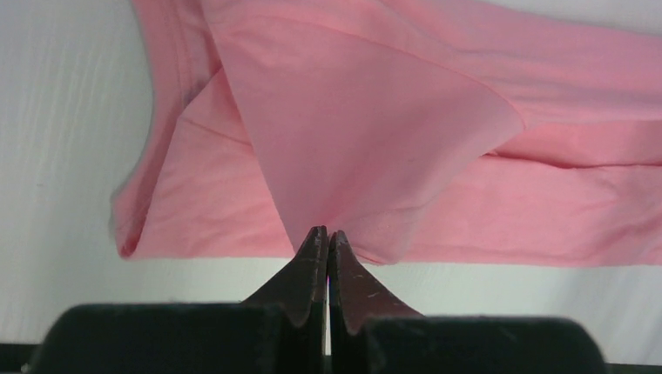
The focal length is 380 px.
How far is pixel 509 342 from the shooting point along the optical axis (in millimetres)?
32

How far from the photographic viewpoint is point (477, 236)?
1.132ft

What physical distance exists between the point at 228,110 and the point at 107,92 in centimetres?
6.9

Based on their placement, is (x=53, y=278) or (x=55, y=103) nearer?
(x=55, y=103)

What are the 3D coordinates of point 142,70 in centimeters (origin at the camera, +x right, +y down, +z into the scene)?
(-11.1, -6.8, 21.9)

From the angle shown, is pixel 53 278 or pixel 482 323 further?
pixel 53 278

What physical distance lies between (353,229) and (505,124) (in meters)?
0.16

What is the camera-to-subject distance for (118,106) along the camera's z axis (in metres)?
0.22

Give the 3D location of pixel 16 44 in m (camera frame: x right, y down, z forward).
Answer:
(-0.167, -0.075, 0.196)

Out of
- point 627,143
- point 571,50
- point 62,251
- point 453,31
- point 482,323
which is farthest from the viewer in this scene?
point 627,143

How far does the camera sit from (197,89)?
0.761 feet

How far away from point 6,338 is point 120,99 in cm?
17.4

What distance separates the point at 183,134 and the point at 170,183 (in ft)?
0.11

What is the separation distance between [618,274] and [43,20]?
0.58 meters

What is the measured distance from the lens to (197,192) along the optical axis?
0.25 m

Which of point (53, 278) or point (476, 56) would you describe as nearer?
point (53, 278)

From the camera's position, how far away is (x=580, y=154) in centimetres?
36.1

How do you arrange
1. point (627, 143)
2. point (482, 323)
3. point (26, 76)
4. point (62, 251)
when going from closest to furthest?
point (482, 323), point (26, 76), point (62, 251), point (627, 143)

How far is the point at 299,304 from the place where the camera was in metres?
0.08

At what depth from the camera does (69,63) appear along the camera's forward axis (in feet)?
0.68

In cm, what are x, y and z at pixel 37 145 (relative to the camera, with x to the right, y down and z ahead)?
(-16.9, -2.4, 21.3)

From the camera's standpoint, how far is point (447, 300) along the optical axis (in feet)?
1.18

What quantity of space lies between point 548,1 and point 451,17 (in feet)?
0.31
